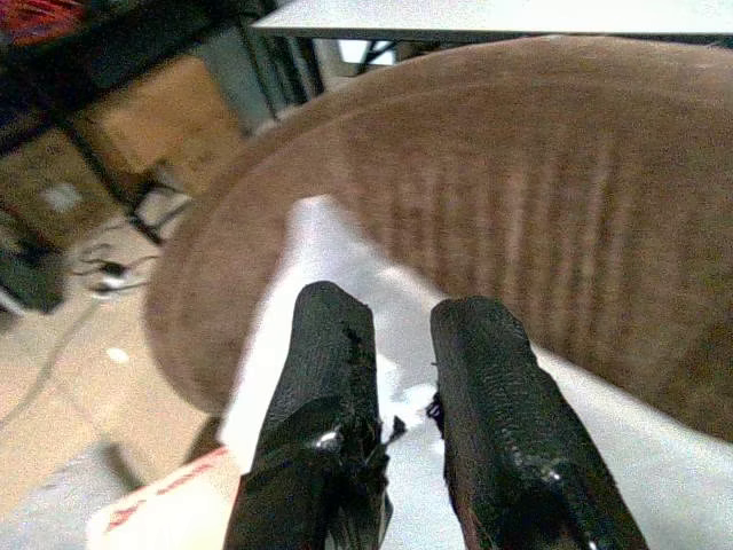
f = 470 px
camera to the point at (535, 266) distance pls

The point at (535, 266) lies at roughly 501 mm from the camera.

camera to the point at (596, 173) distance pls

The point at (596, 173) lies at roughly 447 mm from the camera.

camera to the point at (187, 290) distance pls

The point at (187, 290) lies at roughly 535 mm from the camera.

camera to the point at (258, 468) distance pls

The point at (258, 468) lies at roughly 66 mm from the camera.

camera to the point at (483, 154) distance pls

The point at (483, 154) lies at roughly 496 mm from the camera.

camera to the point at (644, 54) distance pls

The point at (644, 54) lies at roughly 456 mm from the camera.

